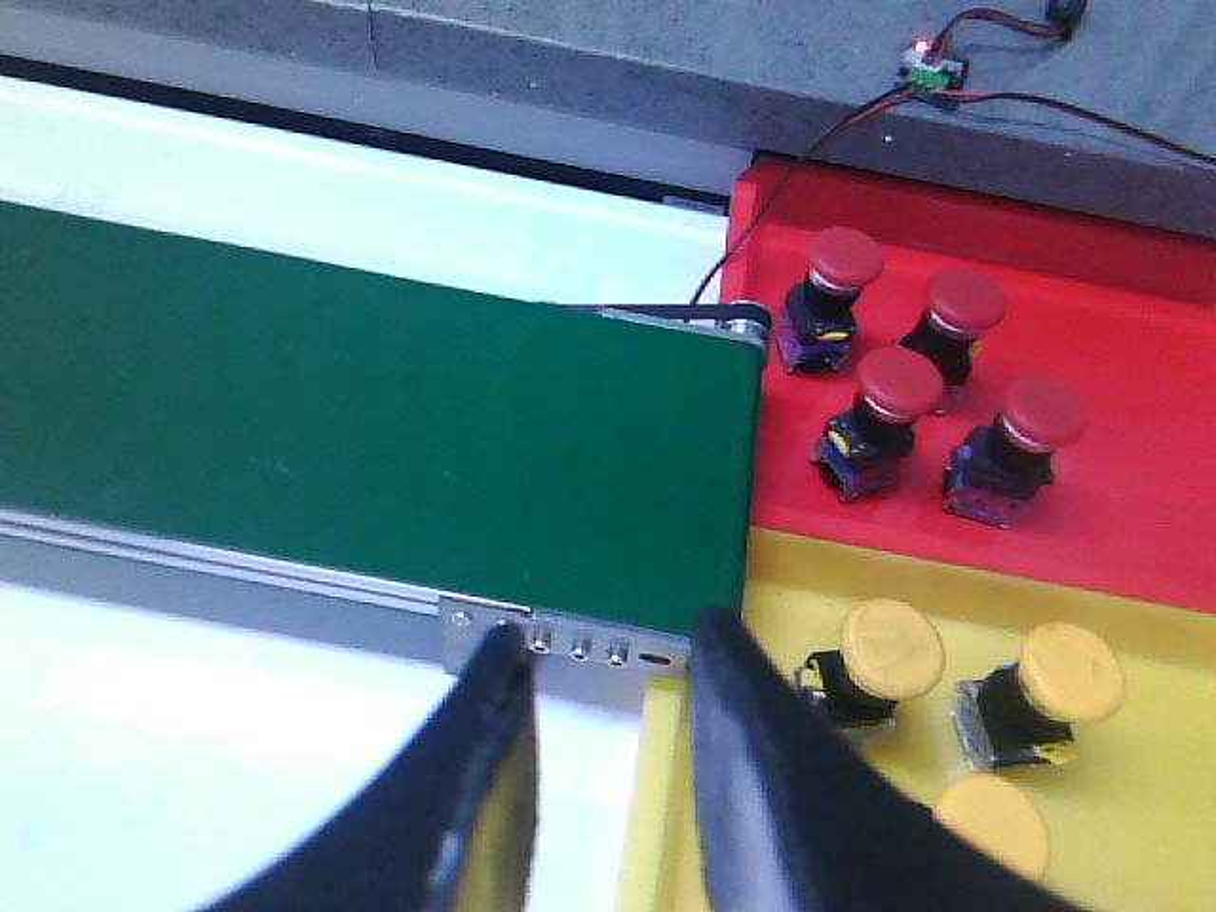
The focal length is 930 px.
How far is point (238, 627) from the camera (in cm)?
39.9
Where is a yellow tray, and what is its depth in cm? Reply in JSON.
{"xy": [1129, 808], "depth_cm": 38.8}
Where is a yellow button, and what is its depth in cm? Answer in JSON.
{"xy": [985, 808], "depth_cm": 30.8}
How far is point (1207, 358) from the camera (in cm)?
54.4
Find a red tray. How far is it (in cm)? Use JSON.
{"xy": [1108, 295], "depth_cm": 56.5}
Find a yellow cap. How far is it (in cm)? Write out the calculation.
Pixel: (893, 654)
Edges: (840, 649), (943, 649)
Size in pixels = 943 - 840 = 103 px
Actual size ≈ 3.7 cm
Distance = focal length * actual size / size in pixels = 930 * 3.7 / 103 = 33.4 cm
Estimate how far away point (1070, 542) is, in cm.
45.9
